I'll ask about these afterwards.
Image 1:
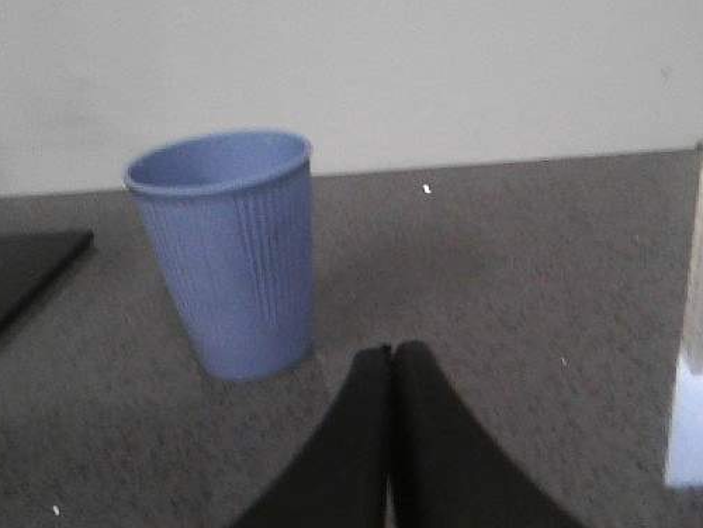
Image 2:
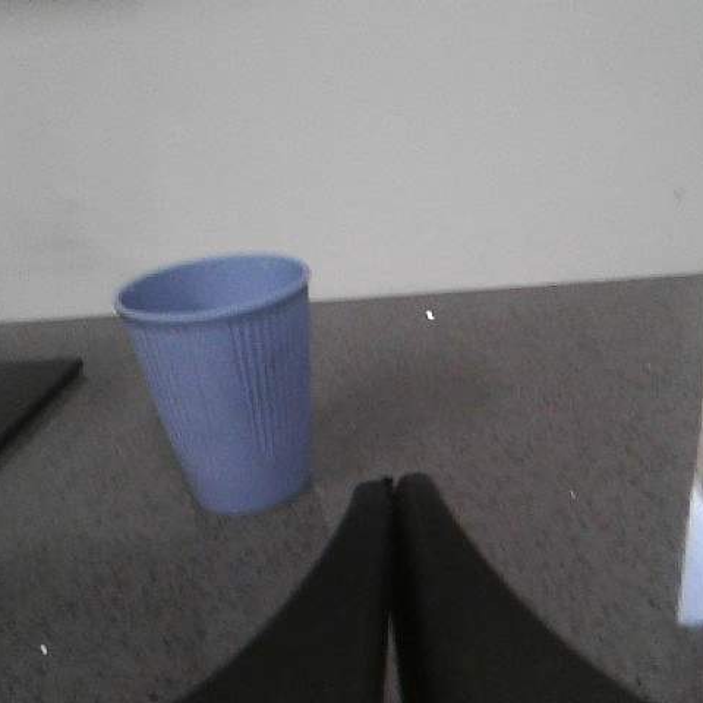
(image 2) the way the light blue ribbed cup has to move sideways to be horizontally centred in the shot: right.
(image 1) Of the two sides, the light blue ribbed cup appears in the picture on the left.
